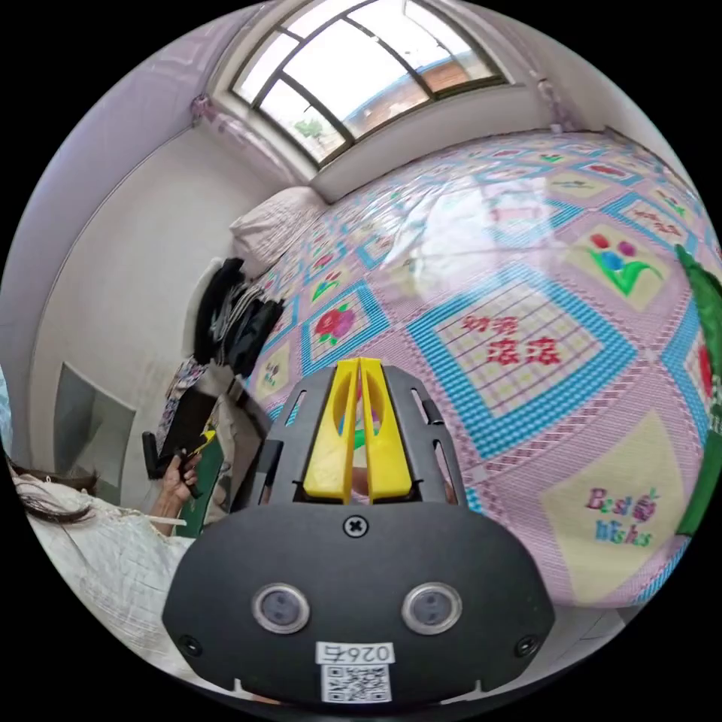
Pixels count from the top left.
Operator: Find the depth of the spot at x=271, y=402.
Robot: 769 mm.
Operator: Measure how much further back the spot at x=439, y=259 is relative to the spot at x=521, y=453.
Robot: 340 mm.
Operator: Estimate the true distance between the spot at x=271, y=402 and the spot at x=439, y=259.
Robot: 786 mm.
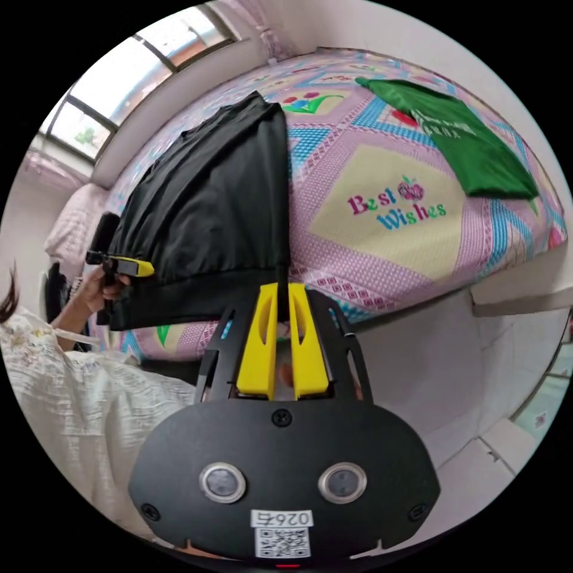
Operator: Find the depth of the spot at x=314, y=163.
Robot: 286 mm.
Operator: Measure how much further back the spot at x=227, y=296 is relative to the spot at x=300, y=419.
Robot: 255 mm.
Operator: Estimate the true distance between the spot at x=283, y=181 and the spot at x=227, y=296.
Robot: 245 mm.
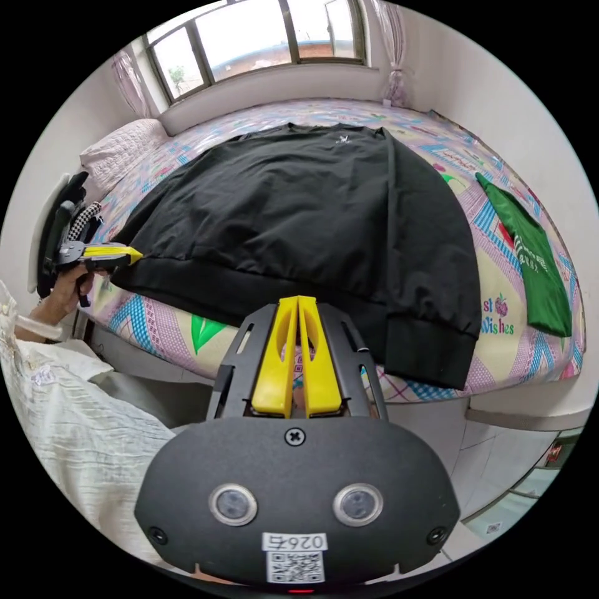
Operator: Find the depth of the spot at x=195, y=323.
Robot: 296 mm.
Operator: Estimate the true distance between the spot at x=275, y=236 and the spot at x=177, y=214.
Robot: 364 mm.
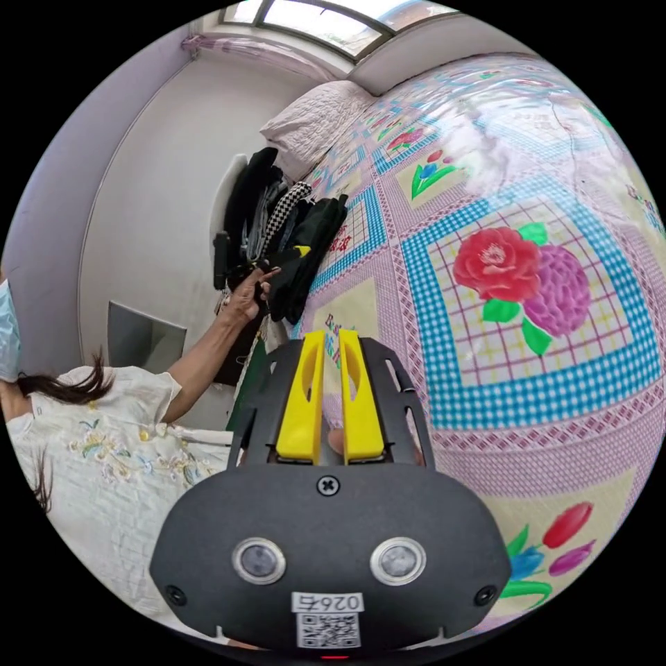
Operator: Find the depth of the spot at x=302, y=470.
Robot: 49 mm.
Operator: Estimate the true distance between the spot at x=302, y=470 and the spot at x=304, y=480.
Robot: 3 mm.
